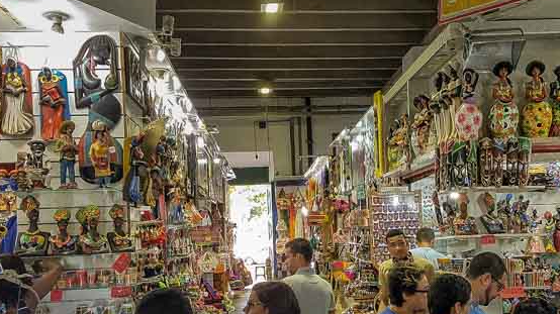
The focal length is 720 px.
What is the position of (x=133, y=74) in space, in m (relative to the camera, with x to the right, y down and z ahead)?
(-1.08, -0.62, 5.50)

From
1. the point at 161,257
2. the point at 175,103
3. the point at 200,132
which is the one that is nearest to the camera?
the point at 161,257

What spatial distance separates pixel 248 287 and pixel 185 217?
12.1 m

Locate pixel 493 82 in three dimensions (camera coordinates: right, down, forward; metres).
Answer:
(1.64, -0.58, 5.44)

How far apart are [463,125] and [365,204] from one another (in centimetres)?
563

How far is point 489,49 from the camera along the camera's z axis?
534 cm

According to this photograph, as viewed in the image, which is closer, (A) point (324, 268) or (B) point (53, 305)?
(B) point (53, 305)

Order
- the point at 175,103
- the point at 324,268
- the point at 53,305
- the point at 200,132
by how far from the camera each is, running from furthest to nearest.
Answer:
1. the point at 324,268
2. the point at 200,132
3. the point at 175,103
4. the point at 53,305

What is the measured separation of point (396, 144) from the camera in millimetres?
8503

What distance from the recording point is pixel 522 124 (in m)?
5.42

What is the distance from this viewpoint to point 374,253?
9.21 m

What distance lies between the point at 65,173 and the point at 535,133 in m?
3.41

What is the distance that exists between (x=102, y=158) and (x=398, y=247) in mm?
2750

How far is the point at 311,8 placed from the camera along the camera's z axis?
32.1 ft

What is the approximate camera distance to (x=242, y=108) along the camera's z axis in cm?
1806

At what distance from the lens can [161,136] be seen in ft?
19.6

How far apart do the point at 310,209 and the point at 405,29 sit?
7431 mm

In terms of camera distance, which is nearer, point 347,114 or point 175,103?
point 175,103

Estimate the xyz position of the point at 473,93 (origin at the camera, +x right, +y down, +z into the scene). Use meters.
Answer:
(1.44, -0.48, 5.28)

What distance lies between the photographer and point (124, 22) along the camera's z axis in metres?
5.00

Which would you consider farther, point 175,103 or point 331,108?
point 331,108

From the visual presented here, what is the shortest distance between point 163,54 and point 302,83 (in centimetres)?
959

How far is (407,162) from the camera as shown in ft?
25.5
